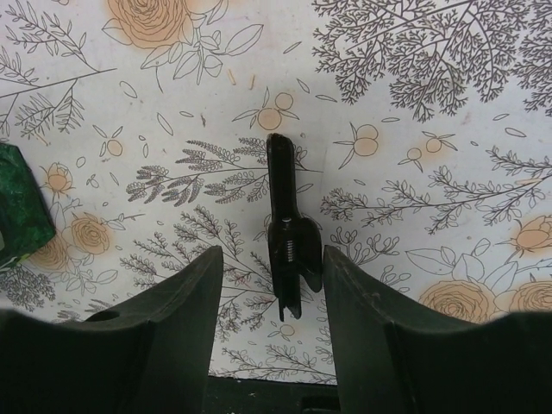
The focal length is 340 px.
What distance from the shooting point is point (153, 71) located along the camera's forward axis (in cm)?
16.6

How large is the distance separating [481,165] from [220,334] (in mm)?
182

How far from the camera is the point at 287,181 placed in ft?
0.531

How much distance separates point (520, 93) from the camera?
14.0 cm

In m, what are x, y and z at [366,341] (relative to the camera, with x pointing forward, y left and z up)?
(0.079, -0.021, -0.031)

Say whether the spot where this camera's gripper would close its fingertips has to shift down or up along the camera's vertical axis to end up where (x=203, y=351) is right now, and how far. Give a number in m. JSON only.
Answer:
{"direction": "down", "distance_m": 0.028}

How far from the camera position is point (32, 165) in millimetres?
202

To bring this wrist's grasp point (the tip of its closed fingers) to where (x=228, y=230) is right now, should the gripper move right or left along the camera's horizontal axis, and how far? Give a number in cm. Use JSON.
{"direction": "left", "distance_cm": 2.5}

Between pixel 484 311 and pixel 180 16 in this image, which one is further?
pixel 484 311

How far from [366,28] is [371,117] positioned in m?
0.037

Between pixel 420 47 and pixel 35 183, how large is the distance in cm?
22.5

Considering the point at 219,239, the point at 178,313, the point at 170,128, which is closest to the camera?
the point at 178,313

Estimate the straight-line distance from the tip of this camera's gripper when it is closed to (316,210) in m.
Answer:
0.041

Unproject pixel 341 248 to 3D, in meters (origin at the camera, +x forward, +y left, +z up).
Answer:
(0.184, -0.035, -0.021)

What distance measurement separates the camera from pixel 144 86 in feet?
0.556

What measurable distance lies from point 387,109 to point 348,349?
0.346 feet

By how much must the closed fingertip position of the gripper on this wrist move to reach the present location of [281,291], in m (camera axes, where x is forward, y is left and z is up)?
(0.034, -0.004, -0.025)

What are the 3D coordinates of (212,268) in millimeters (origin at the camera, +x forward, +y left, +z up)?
(125, 23, -21)

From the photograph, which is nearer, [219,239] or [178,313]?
[178,313]

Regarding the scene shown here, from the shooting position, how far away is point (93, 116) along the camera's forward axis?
0.181m

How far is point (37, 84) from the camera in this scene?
18.0 cm

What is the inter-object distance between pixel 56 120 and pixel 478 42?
0.693 feet

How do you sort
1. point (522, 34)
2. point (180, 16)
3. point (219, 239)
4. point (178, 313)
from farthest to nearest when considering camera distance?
point (219, 239) → point (180, 16) → point (522, 34) → point (178, 313)

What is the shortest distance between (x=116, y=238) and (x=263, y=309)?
4.00 inches

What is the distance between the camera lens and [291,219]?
6.53 inches

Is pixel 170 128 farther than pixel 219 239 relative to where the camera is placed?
No

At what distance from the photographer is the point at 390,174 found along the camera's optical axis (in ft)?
0.535
